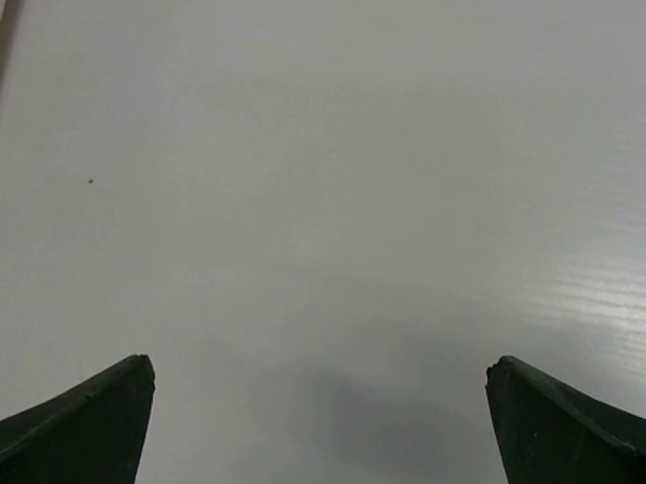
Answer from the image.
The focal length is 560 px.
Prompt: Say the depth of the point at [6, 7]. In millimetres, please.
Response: 462 millimetres or so.

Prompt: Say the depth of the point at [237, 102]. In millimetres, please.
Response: 355 millimetres or so.

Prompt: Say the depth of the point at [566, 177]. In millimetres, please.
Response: 269 millimetres or so.

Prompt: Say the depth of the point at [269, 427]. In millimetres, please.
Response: 308 millimetres or so.

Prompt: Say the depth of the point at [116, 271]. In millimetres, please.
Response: 372 millimetres or so.

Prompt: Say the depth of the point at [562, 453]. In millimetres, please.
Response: 100 millimetres or so.

